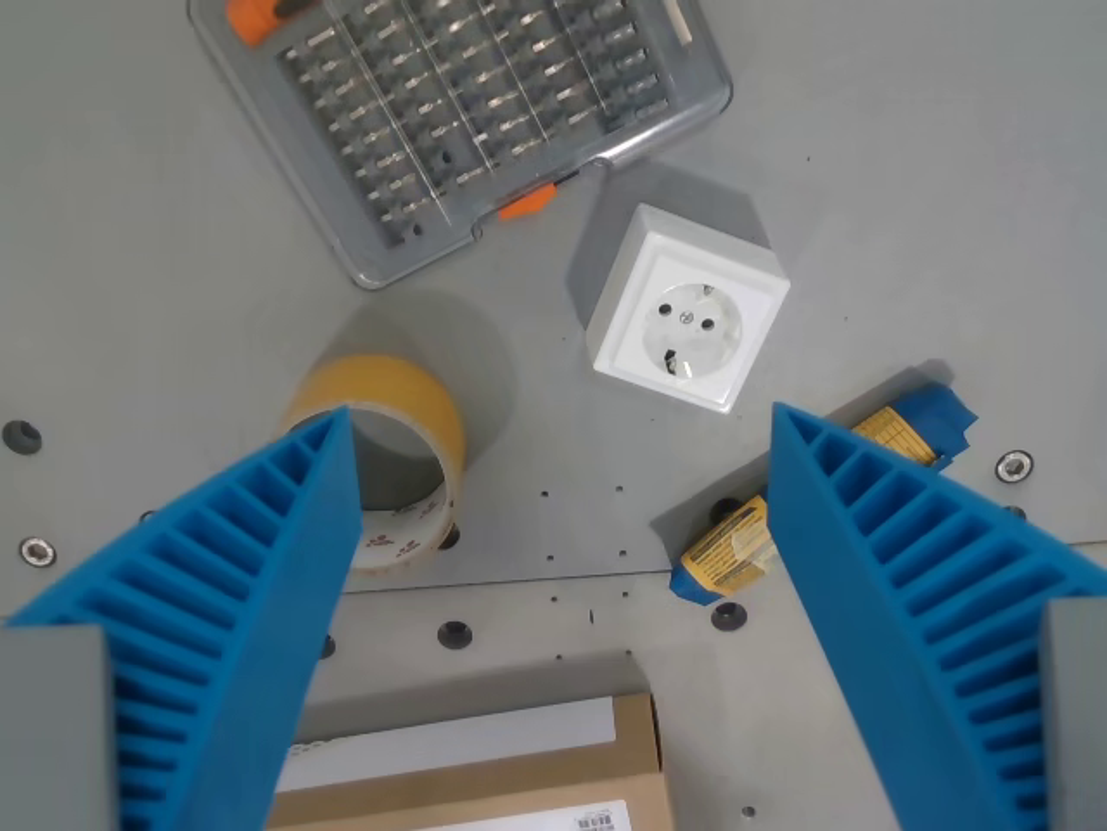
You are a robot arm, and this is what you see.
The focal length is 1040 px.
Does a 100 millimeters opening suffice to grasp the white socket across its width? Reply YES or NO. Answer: YES.
